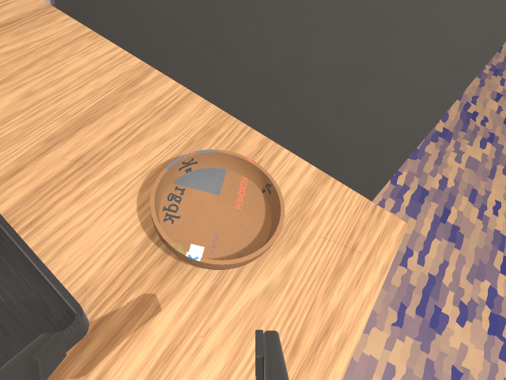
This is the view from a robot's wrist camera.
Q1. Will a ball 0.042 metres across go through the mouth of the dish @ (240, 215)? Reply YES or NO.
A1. YES

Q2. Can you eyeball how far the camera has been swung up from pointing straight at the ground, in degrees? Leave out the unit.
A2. 36

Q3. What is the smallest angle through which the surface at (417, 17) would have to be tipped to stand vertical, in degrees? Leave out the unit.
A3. 0

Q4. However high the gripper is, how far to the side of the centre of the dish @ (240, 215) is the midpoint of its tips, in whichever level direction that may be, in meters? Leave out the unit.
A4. 0.094

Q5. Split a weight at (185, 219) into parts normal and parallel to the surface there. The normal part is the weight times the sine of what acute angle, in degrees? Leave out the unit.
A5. 90

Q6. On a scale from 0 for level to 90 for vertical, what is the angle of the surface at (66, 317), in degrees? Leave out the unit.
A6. 0

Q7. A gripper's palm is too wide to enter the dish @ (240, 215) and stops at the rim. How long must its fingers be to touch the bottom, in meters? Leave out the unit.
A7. 0.013

